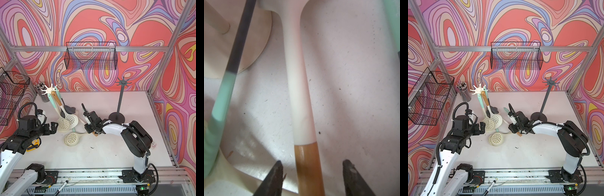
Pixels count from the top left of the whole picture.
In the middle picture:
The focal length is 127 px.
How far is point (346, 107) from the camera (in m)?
0.145
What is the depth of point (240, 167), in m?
0.147
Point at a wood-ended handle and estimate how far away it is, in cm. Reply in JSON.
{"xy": [307, 178], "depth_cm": 8.7}
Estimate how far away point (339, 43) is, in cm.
15.9
